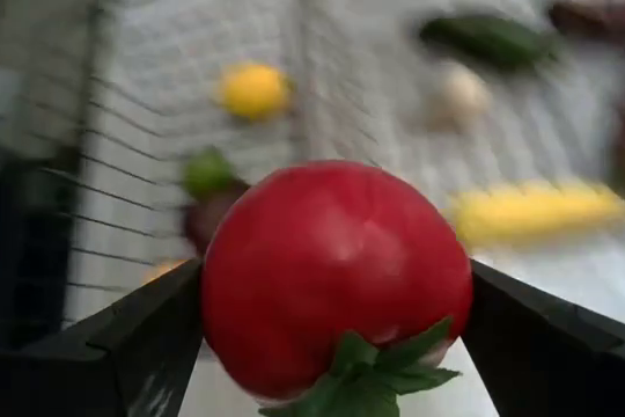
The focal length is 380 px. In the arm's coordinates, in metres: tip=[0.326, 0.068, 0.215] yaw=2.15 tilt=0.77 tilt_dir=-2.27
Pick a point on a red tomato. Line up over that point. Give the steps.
Red tomato: at (337, 278)
Spot straight below the gripper: (330, 274)
Gap right in the picture ≈ 0.007 m
Gap up in the picture ≈ -0.008 m
Picture right, in the arm's axes = (cos(yaw), sin(yaw)) = (cos(2.15), sin(2.15)) = (-0.547, 0.837)
Picture up, in the arm's axes = (-sin(yaw), cos(yaw)) = (-0.837, -0.547)
Move = gap right × picture right + gap up × picture up = 0.007 × (-0.547, 0.837) + (-0.008) × (-0.837, -0.547) = (0.003, 0.010) m
Goal = tip + move = (0.326, 0.068) + (0.003, 0.010) = (0.329, 0.078) m
Length of the move = √(0.003² + 0.010²) = 0.010 m
Lined up before the move (within 0.02 m)? 0.010 < 0.02, so yes
